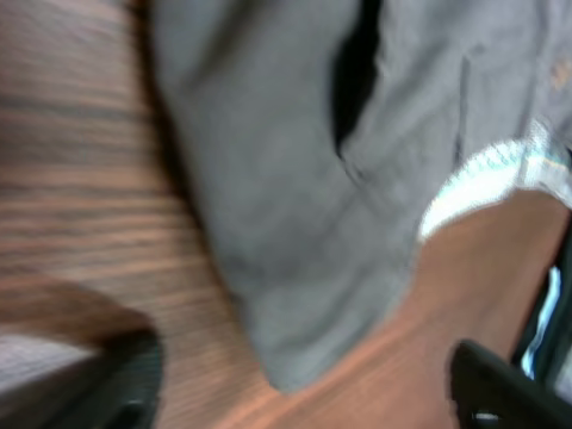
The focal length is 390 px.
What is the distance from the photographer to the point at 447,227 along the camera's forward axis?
18.6 cm

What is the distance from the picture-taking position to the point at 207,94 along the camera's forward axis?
0.276 ft

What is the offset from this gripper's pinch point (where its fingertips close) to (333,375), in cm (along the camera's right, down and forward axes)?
(1.5, 3.4, 6.7)

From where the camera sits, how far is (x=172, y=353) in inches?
4.06

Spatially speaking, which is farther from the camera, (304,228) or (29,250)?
(304,228)

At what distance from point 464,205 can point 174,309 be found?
146 mm

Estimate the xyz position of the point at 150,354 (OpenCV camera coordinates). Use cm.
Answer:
(-3.1, 3.2, 9.1)

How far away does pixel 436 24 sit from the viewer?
123 millimetres

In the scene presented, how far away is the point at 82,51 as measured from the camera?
0.07 metres

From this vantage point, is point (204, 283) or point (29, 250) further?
point (204, 283)

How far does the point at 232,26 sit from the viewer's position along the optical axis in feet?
0.27

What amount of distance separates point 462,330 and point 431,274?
0.306ft

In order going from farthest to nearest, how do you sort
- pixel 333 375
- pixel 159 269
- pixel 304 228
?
1. pixel 333 375
2. pixel 304 228
3. pixel 159 269

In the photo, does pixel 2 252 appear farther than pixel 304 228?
No

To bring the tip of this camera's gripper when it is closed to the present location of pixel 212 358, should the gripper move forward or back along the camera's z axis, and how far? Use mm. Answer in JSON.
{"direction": "forward", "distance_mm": 18}

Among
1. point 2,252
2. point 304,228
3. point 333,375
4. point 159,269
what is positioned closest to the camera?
point 2,252

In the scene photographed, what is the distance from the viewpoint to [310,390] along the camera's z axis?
154 mm

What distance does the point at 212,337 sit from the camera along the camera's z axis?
0.11 m

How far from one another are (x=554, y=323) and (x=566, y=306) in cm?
2.2

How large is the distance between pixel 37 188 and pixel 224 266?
4.5 cm

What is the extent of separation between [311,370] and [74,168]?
0.322 feet

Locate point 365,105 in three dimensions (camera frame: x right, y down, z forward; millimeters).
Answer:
(23, -32, 111)

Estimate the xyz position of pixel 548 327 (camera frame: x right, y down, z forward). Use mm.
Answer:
(280, 120, 393)

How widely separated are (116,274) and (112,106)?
0.04 m

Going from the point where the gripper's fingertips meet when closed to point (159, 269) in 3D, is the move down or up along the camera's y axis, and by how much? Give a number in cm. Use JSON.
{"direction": "up", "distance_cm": 2.1}

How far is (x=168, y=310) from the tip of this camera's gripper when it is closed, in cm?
3.5

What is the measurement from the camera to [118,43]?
71 mm
